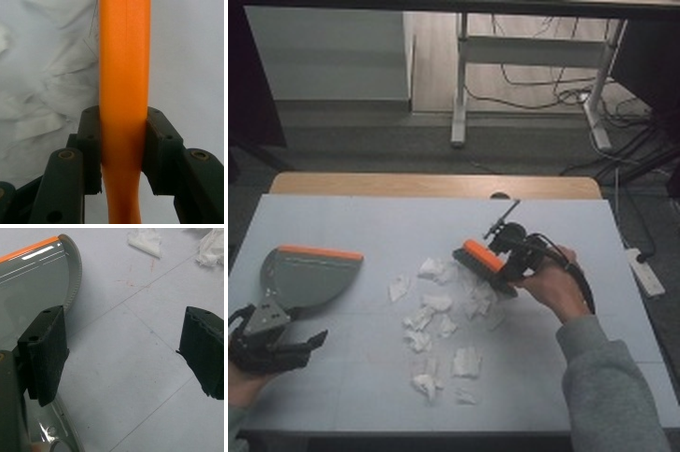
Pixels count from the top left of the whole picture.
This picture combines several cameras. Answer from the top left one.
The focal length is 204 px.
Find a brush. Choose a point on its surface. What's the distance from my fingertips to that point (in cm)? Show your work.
Where the fingertips would meet: at (118, 123), depth ≈ 11.2 cm
Brush: at (124, 70), depth ≈ 8.6 cm
Ahead = object depth - fingertip depth = 8.6 - 11.2 = -2.6 cm
Right of the fingertips ≈ 0.1 cm
Down from the fingertips ≈ -2.4 cm
Straight-line distance = √(ahead² + right² + down²) = √((-2.6)² + 0.1² + (-2.4)²) = 3.5 cm
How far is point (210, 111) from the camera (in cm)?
16.8
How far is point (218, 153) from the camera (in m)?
0.168
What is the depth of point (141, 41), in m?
0.084
